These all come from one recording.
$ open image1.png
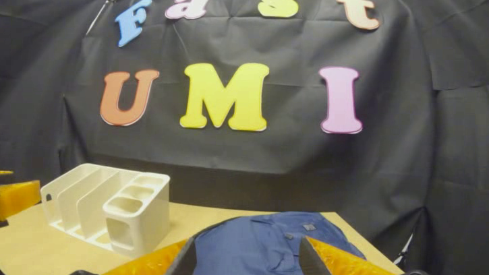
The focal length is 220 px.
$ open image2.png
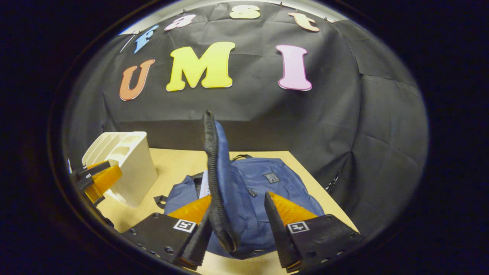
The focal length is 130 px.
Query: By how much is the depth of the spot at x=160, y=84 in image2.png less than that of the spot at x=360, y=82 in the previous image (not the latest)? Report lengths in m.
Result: 0.30
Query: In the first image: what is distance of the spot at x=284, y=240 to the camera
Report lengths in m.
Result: 0.37
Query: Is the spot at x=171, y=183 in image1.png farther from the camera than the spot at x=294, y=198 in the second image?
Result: Yes.
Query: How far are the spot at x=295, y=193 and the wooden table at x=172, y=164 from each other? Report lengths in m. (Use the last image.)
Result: 0.50
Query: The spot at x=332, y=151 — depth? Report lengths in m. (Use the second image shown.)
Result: 0.62
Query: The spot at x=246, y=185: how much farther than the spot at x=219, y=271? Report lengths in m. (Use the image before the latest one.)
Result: 0.54
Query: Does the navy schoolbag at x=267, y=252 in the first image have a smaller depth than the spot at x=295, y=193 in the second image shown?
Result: No.
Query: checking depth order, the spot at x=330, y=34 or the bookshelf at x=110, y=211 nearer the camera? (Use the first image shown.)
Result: bookshelf at x=110, y=211
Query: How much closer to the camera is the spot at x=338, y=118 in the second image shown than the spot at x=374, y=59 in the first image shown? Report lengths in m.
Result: 0.24
